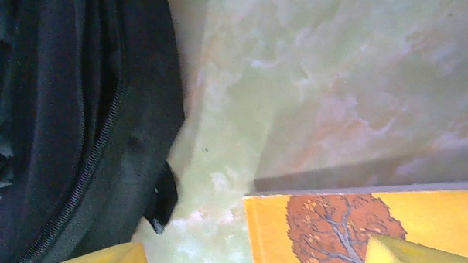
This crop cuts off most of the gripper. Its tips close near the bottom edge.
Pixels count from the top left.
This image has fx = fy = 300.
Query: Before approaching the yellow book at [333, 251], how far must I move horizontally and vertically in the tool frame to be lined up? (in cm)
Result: To center the yellow book at [333, 251] on the tool axis, the gripper moves 4.4 centimeters right and 5.6 centimeters down.
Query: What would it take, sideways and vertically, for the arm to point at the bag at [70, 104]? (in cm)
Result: 11.3 centimeters left and 1.2 centimeters up in the end effector's frame.
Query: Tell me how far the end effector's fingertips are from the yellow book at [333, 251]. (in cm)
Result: It measures 9.0 centimeters.
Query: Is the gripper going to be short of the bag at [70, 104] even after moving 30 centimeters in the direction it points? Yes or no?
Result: no
